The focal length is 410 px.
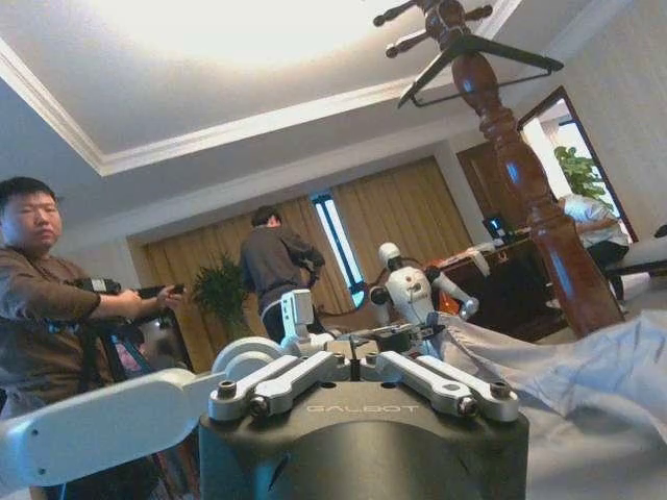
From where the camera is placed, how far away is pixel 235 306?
439.5 centimetres

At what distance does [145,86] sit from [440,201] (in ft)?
13.208

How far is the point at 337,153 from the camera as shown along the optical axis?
4712 millimetres

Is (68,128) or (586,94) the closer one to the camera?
(68,128)

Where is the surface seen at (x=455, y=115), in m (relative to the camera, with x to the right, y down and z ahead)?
(1.577, -1.711, 5.026)

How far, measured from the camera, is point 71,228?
4.122 m

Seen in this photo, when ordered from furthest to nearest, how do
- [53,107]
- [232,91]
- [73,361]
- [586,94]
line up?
[586,94] → [232,91] → [53,107] → [73,361]

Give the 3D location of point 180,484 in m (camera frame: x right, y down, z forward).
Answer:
(-0.935, 1.470, 2.564)

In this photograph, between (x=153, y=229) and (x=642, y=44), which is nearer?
(x=642, y=44)

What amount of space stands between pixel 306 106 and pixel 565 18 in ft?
8.053

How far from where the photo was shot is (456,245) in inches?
217.17

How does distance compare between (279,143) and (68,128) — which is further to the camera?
(279,143)

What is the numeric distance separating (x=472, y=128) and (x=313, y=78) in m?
2.541

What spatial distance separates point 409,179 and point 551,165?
1.746m

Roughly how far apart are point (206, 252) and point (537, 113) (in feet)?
13.472

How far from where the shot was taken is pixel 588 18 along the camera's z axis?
3621 millimetres

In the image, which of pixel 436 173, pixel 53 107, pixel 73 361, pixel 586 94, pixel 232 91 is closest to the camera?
pixel 73 361

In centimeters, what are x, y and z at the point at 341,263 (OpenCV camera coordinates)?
(16.6, 12.5, 526.5)

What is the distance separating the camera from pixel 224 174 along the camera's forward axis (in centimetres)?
420.1

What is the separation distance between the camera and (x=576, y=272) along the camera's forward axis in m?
0.818

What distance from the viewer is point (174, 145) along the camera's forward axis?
3460mm

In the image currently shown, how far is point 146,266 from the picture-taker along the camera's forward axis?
455.9cm

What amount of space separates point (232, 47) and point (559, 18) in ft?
9.605
